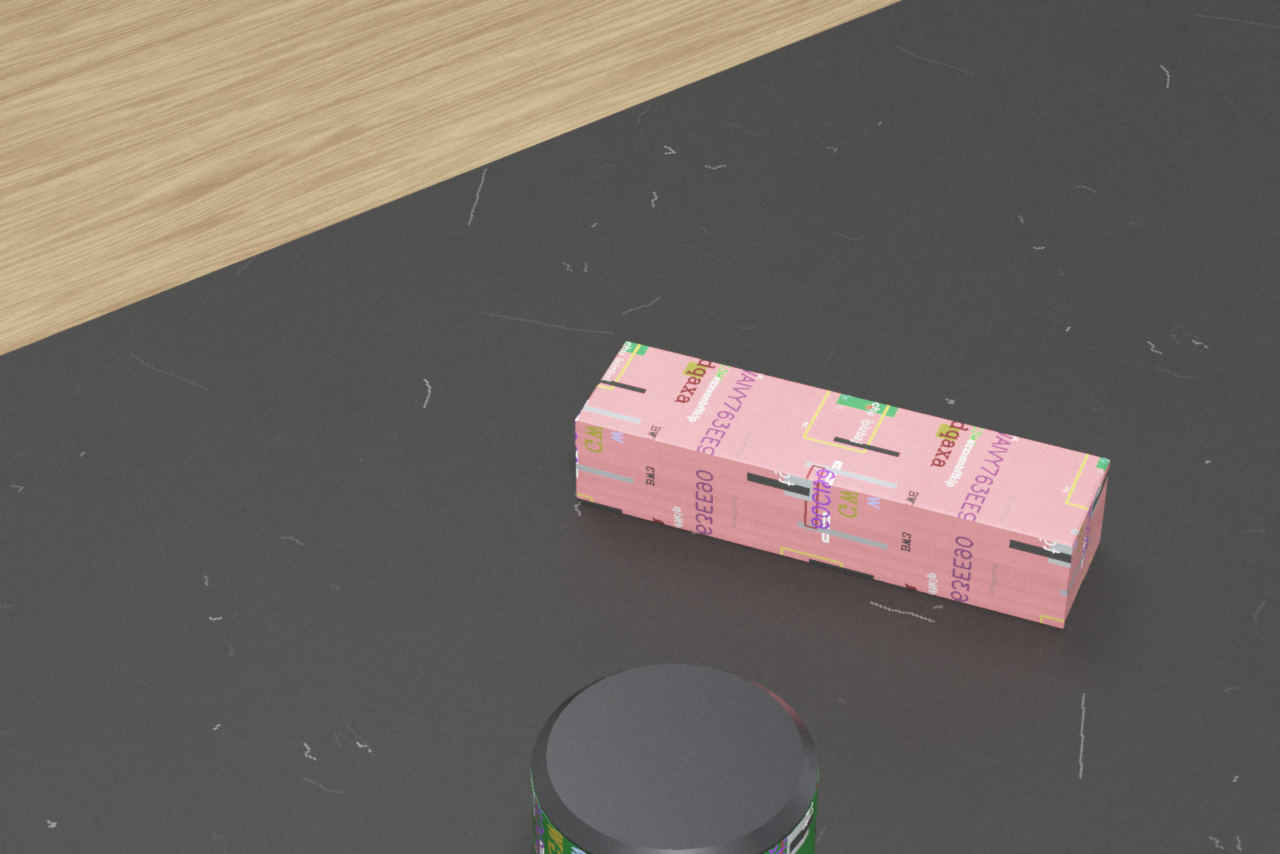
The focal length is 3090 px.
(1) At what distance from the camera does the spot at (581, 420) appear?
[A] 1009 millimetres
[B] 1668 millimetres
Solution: A
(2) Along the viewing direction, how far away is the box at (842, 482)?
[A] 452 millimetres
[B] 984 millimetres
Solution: B
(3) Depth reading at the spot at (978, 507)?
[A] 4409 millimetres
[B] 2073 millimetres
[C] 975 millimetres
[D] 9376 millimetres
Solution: C
